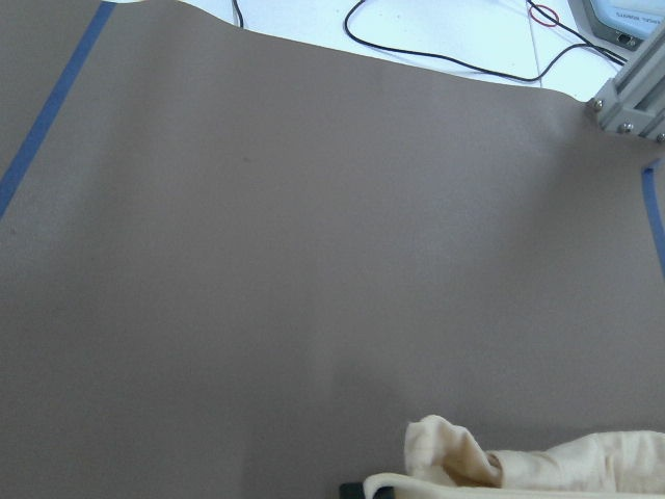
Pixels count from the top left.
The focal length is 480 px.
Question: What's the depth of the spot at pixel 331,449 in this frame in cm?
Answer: Maybe 22.4 cm.

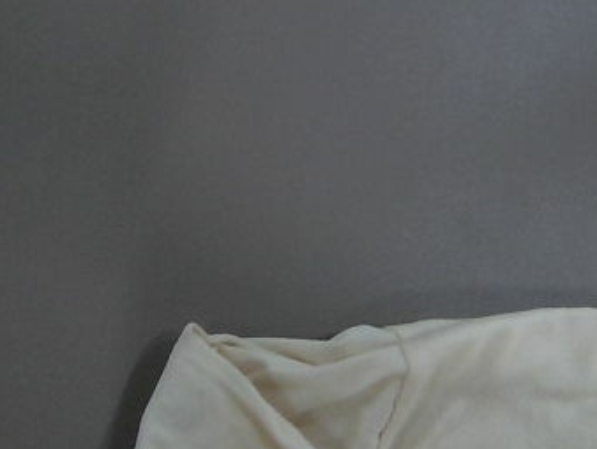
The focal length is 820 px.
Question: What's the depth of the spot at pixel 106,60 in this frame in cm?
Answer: Maybe 29.2 cm.

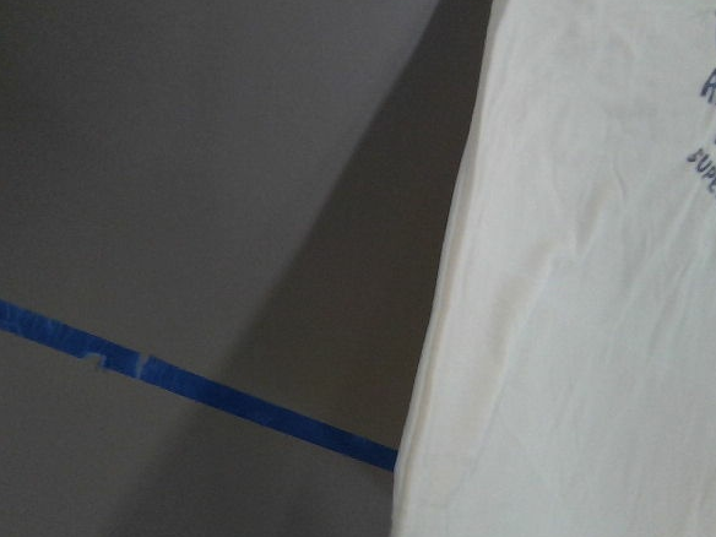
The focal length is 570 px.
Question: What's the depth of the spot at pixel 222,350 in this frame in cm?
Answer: Maybe 25.0 cm.

